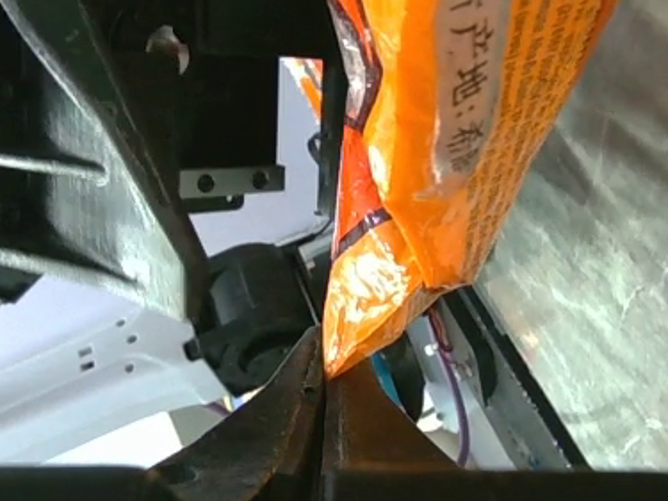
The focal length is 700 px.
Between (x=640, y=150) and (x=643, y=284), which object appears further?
(x=643, y=284)

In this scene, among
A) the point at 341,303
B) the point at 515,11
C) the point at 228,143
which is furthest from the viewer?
the point at 228,143

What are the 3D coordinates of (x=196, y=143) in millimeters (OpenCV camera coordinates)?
(-43, -33, 221)

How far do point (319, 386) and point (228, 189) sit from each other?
5.03 inches

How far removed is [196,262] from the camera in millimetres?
129

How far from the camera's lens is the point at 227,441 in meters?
0.087

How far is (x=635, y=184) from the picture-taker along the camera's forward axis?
145 millimetres

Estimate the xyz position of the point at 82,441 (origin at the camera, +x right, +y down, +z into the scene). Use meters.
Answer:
(-0.156, 0.119, 0.438)

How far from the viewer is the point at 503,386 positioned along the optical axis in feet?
1.246

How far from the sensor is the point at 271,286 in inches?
16.96

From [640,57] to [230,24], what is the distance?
112 millimetres

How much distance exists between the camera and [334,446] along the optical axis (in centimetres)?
8.4

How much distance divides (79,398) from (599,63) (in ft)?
1.201

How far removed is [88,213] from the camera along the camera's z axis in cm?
15.1

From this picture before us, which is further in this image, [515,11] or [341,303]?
[341,303]

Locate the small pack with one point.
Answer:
(488, 66)

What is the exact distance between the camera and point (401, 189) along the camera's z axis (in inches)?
3.51

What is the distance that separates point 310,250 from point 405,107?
402 millimetres
